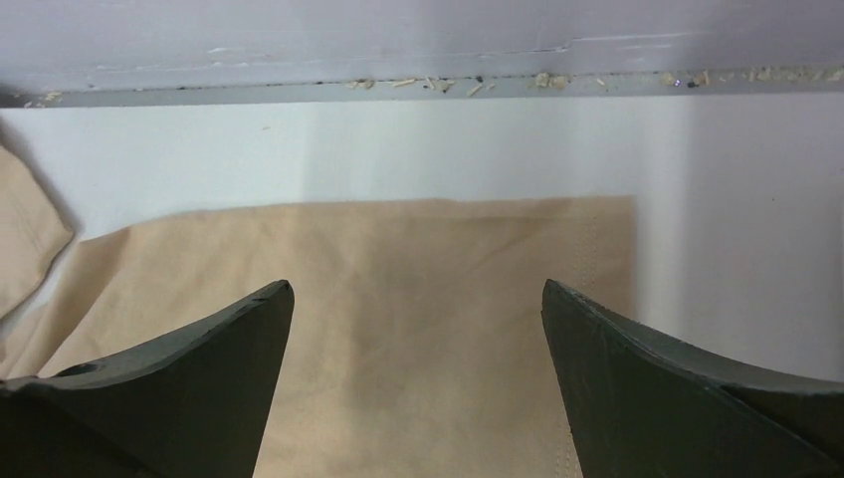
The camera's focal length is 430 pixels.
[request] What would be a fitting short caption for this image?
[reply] Gripper above tan cloth on white surface
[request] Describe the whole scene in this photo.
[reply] Tan fabric lies spread on a smooth white surface, with another piece of tan fabric showing at the left edge. Two dark gripper fingers reach in from the lower left and lower right. Along the top, pale bits of debris sit in a grey strip beside a pale, purplish-grey edge.
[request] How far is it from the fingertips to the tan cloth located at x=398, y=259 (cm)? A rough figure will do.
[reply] 4 centimetres
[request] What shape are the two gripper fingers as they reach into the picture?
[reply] They are wedge-like, tapering to blunt, rounded tips.
